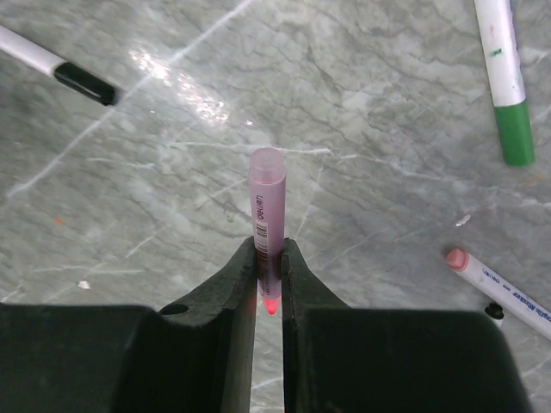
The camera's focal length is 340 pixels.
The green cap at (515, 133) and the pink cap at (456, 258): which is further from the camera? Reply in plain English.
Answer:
Probably the pink cap.
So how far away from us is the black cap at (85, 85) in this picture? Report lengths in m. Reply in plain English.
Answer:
0.185 meters from the camera.
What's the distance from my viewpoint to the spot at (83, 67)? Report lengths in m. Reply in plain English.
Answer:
Looks like 0.191 meters.
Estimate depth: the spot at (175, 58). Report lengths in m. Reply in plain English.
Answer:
Roughly 0.180 meters from the viewpoint.
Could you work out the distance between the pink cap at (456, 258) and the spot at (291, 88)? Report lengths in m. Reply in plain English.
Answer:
Looks like 0.128 meters.
